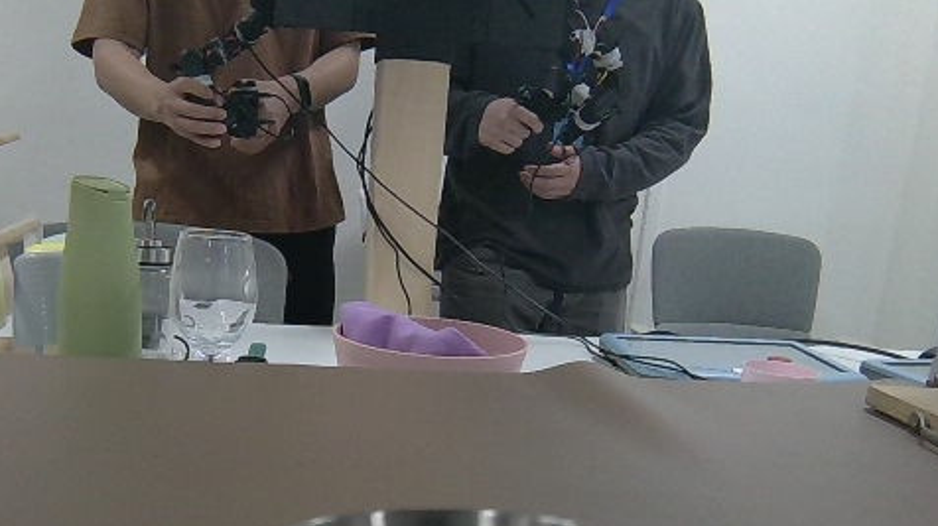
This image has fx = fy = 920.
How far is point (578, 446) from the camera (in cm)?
57.9
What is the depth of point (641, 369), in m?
1.163
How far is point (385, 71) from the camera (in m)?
1.264
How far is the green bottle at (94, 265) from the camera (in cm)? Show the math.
Physical size ≈ 6.0 cm
Edge pixels: (62, 265), (136, 265)
Size in pixels = 136 − 62 = 74 px
Distance from the camera = focal length × physical size ÷ size in pixels = 920 × 6.0 ÷ 74 = 74.6 cm
